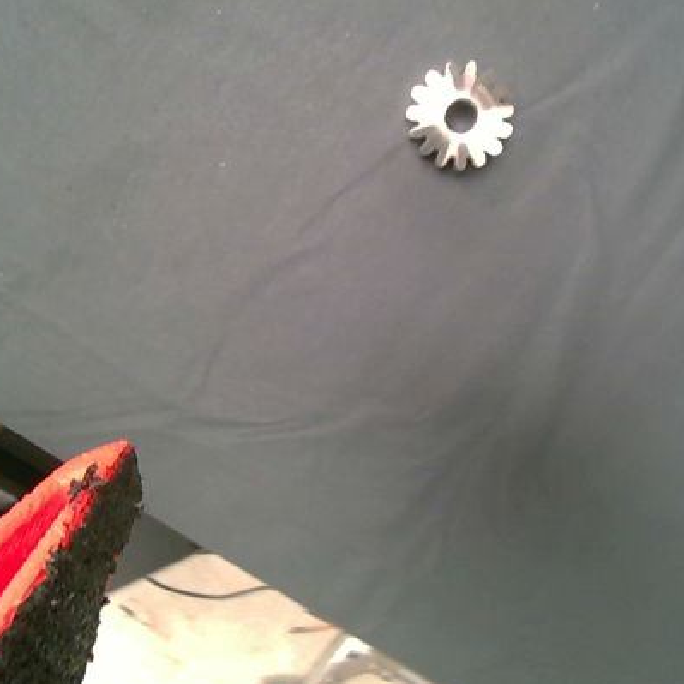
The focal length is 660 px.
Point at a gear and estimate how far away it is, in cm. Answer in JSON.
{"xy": [460, 115], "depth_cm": 32.7}
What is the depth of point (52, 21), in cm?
33.4
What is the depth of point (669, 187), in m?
0.351
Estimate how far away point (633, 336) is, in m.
0.367
